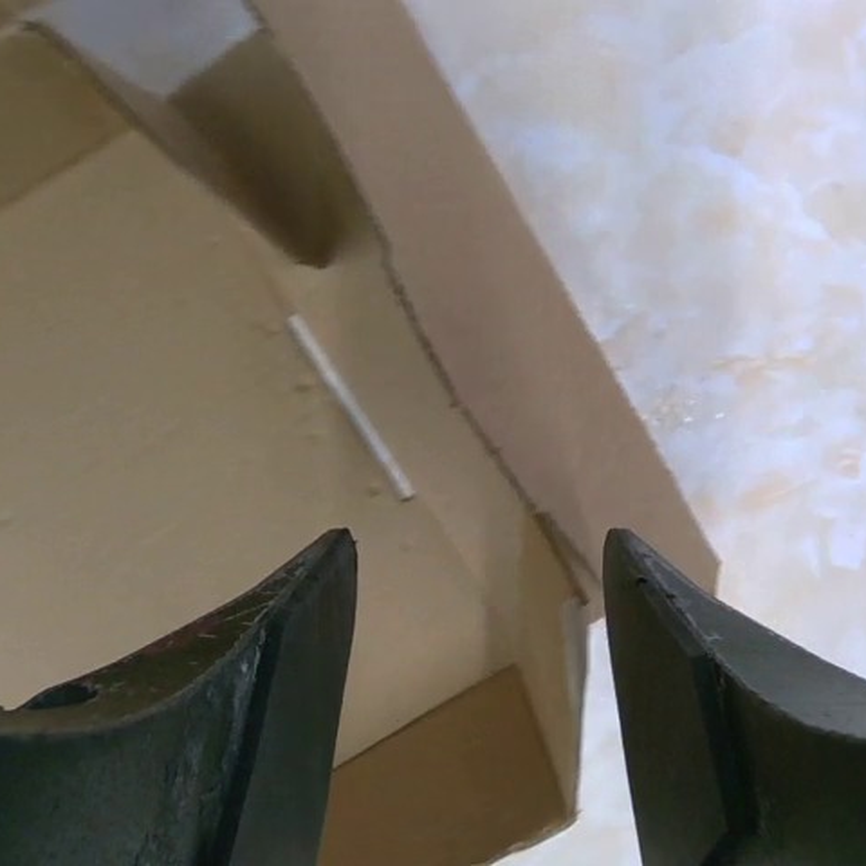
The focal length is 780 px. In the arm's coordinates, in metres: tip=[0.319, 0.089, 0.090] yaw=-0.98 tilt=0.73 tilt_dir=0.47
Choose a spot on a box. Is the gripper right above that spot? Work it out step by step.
Box: at (71, 329)
Where the gripper would land: (455, 472)
Error right in the picture ≈ -0.099 m
Error up in the picture ≈ 0.040 m
Picture right, in the arm's axes = (cos(yaw), sin(yaw)) = (cos(-0.98), sin(-0.98)) = (0.557, -0.830)
Picture up, in the arm's axes = (-sin(yaw), cos(yaw)) = (0.830, 0.557)
Move = error right * picture right + error up * picture up = -0.099 * (0.557, -0.830) + 0.040 * (0.830, 0.557) = (-0.022, 0.104) m
Target = tip + move = (0.319, 0.089) + (-0.022, 0.104) = (0.297, 0.193) m
Length of the move = sqrt((-0.022)^2 + 0.104^2) = 0.106 m
Lined up (within 0.02 m)? 0.106 >= 0.02, so no
